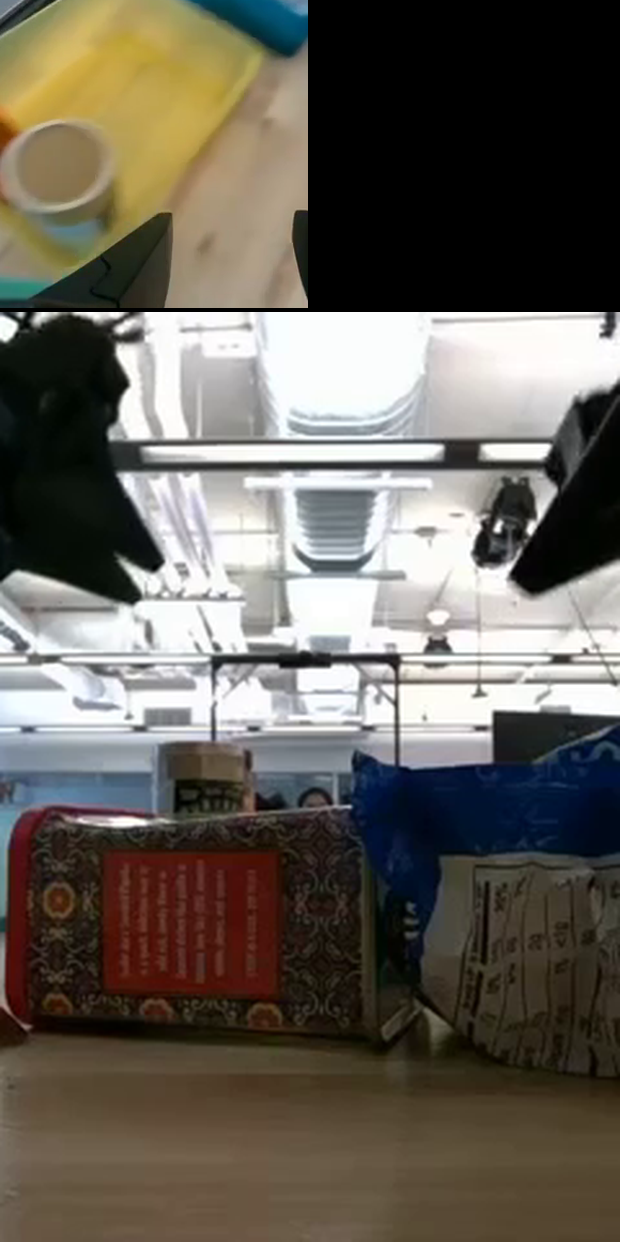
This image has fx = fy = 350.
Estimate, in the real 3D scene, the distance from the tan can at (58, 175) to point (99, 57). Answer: About 227 millimetres
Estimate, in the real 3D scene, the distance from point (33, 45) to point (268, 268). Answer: About 308 millimetres
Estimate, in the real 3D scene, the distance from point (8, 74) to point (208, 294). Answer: About 286 millimetres
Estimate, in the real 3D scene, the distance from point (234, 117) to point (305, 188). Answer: About 102 millimetres
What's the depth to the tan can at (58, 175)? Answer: About 198 millimetres
